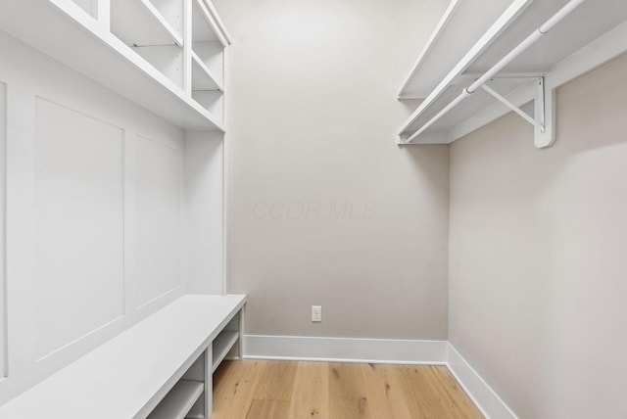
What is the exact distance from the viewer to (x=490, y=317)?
1519 millimetres

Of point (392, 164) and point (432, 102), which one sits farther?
point (392, 164)

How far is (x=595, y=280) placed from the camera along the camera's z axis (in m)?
0.93

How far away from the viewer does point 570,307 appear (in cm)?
102

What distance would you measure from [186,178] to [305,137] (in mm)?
905

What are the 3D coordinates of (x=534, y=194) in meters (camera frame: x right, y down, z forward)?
(0.94, -0.06, 1.20)

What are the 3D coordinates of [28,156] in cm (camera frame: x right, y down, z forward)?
(-95, -18, 94)

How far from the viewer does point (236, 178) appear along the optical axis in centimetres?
207

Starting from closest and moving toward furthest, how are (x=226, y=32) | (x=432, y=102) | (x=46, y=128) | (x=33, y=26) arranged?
(x=33, y=26)
(x=46, y=128)
(x=432, y=102)
(x=226, y=32)

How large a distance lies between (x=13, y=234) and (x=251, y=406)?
1.37 meters

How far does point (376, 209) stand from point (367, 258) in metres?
0.36

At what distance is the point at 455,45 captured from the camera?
138 centimetres

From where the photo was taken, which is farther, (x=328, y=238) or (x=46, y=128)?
(x=328, y=238)

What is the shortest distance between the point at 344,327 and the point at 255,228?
0.98 metres

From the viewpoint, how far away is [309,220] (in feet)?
6.76

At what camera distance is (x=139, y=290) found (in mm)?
1530

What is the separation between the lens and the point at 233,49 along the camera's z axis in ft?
6.77

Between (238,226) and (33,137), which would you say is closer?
(33,137)

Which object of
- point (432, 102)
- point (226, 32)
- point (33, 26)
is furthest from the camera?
point (226, 32)

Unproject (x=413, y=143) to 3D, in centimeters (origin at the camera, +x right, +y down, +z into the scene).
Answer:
(71, -47, 200)

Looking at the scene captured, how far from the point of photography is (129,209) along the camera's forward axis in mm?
1446

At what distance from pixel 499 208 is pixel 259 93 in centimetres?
171

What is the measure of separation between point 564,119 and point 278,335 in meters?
2.02
